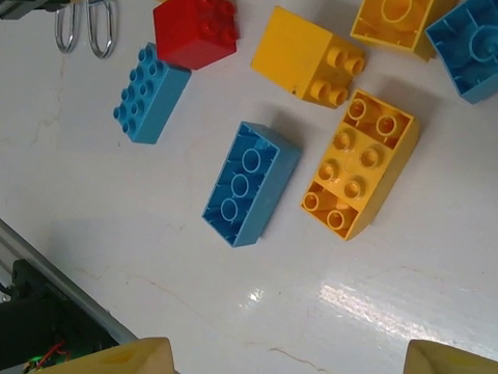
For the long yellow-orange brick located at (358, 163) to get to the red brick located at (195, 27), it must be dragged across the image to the left.
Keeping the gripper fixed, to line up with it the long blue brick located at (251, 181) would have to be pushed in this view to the right.
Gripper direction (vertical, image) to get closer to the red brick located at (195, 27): up.
